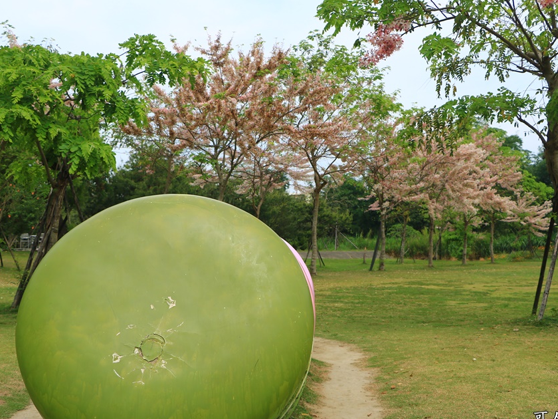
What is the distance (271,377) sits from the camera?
3.56 metres

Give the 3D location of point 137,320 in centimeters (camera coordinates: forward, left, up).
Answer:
(333, 86, -67)

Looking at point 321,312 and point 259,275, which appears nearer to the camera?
point 259,275

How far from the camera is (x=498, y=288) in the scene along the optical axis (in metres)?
19.7

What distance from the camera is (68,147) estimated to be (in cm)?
1059

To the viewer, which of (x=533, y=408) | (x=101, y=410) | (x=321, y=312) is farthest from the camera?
(x=321, y=312)

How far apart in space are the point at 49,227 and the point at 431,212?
73.5 ft

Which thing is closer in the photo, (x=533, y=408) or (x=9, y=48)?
(x=533, y=408)

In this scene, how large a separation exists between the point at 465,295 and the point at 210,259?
1600 centimetres

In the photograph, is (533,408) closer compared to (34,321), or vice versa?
(34,321)

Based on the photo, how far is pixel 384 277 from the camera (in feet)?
83.2

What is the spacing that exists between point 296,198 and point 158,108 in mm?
22649

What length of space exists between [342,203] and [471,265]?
23116 millimetres

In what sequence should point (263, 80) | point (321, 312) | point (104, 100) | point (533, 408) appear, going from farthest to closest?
point (263, 80)
point (321, 312)
point (104, 100)
point (533, 408)

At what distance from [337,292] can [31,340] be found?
53.8 feet

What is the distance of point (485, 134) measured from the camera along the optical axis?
32.7 m

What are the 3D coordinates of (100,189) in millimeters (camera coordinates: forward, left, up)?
(39612, 12801, 1452)

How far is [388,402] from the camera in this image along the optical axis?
21.3 ft

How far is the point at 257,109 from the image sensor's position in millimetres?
19136

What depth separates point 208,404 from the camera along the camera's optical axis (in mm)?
3292

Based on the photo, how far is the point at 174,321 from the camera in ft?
11.0

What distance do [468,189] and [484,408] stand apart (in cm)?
2579

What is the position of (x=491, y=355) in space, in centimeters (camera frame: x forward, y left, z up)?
(865, -335, -230)
